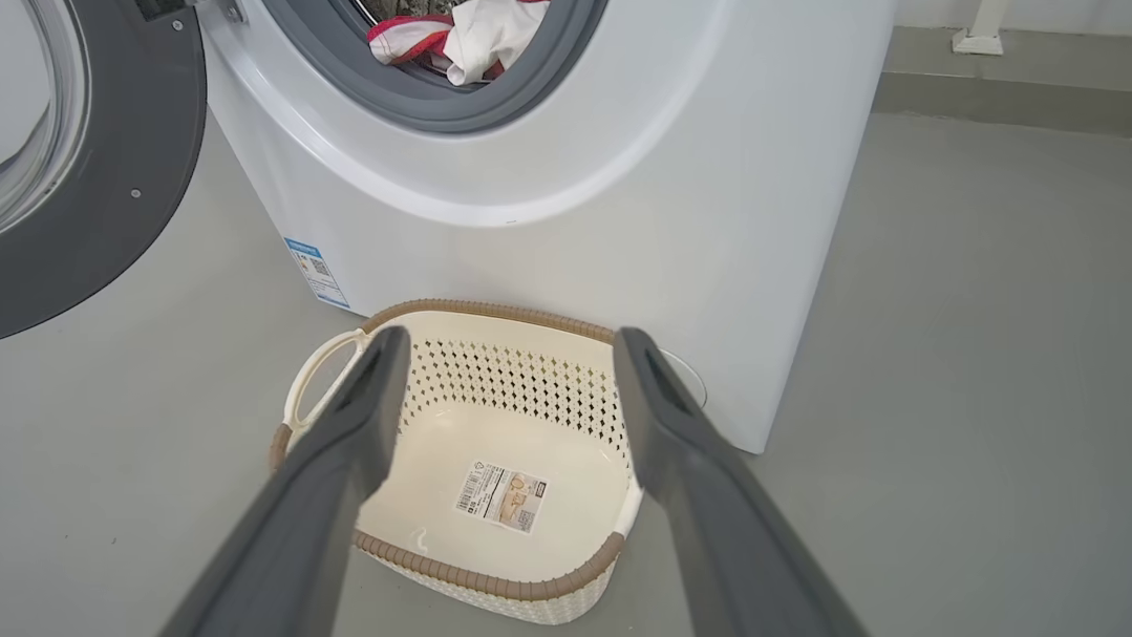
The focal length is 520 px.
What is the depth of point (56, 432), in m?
0.742
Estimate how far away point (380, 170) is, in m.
0.479
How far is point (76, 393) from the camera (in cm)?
80.2
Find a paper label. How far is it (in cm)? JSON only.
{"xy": [502, 493], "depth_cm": 52.3}
